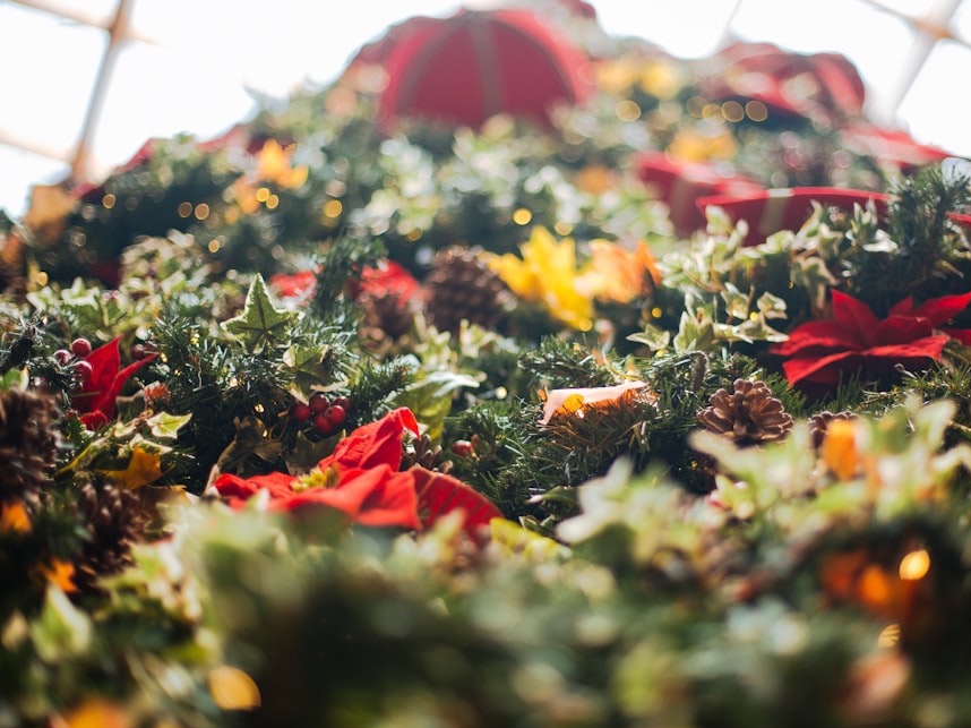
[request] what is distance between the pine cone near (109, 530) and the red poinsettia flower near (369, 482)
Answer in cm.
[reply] approx. 16.0 cm
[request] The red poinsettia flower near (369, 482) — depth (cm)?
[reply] approx. 67.6 cm
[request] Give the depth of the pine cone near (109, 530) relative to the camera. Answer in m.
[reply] approx. 0.687 m
